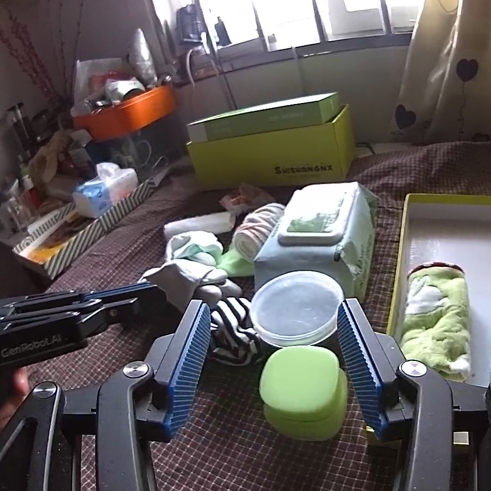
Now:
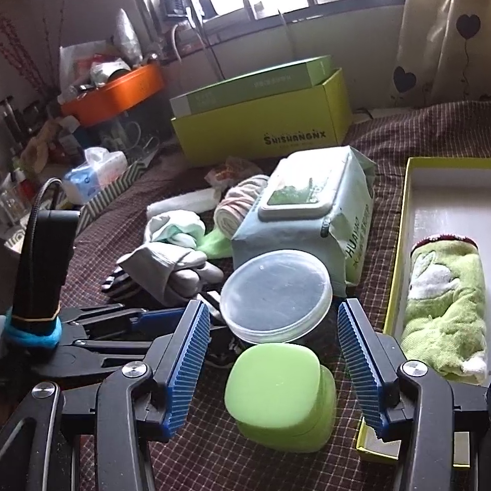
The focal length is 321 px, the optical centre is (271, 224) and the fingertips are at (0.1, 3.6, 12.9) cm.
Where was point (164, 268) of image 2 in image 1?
[190, 283]
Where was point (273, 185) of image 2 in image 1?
[290, 215]
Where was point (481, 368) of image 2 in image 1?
[465, 367]
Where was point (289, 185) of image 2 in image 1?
[304, 215]
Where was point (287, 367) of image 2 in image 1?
[311, 365]
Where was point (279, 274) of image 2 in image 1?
[300, 291]
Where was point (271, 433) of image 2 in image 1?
[296, 420]
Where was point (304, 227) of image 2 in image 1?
[318, 252]
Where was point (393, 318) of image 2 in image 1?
[392, 330]
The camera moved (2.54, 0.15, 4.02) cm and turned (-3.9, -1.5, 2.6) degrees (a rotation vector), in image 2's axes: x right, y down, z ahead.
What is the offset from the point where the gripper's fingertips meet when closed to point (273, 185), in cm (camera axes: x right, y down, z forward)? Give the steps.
Match in image 1: (290, 215)
Lens distortion: small
Without the rotation = (290, 215) rotated by (3.9, 1.5, -2.6) degrees = (298, 192)
Disparity in x = 298 − 273 = 25 px
Pixels from centre = 298 − 271 = 27 px
Depth = (focal length × move right − pixels from centre × move ahead) ÷ disparity = (321 × 2.54 − 27 × 4.02) ÷ 25 = (815.34 − 108.54) ÷ 25 = 706.8 ÷ 25 = 28.3 cm
Right of the camera = (x − centre x) × depth ÷ focal length = (273 − 271) × 28.3 ÷ 321 = 0.2 cm
Down from the camera = (y − centre y) × depth ÷ focal length = (185 − 224) × 28.3 ÷ 321 = -3.4 cm
From the fingertips = (right, down, depth) − fingertips = (0.2, -3.4, 28.3) − (0.1, 3.6, 12.9) = (0.1, -7.0, 15.4) cm
Would closing now pinch that exact spot? no
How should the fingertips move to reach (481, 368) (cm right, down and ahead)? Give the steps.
Match in image 1: (465, 367)
Lens distortion: large, but it mostly cancels out here
Without the rotation = (465, 367) rotated by (3.9, 1.5, -2.6) degrees = (477, 335)
Disparity in y = 335 − 368 = -33 px
Pixels from centre = 335 − 224 = 111 px
Depth = (focal length × move down − pixels from centre × move ahead) ÷ disparity = (321 × 0.15 − 111 × 4.02) ÷ (-33) = (48.15 − 446.22) ÷ (-33) = -398.07 ÷ (-33) = 12.1 cm
Right of the camera ≈ 10.3 cm
Down from the camera ≈ 7.1 cm
From the fingertips = (right, down, depth) − fingertips = (10.3, 7.1, 12.1) − (0.1, 3.6, 12.9) = (10.2, 3.5, -0.8) cm
Would closing now pinch that exact spot? no
